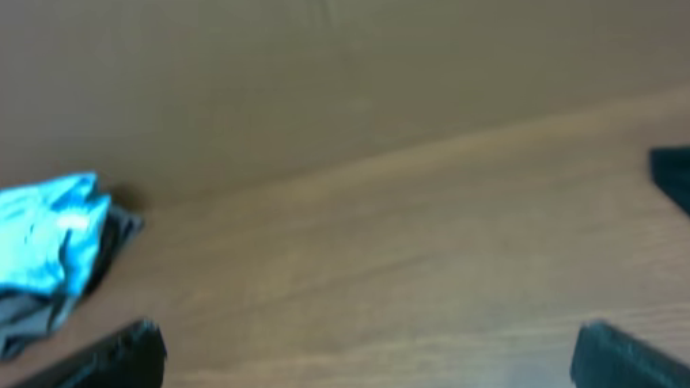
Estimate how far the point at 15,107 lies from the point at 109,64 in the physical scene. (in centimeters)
It's about 20.1 centimeters.
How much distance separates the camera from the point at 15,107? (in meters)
Roughly 0.750 meters.
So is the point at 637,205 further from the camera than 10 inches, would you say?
Yes
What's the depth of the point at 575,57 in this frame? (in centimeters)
The point at 575,57 sits about 62.9 centimeters away.
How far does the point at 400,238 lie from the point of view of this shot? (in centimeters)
I'd estimate 58.1 centimeters.
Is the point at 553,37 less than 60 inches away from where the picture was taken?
Yes
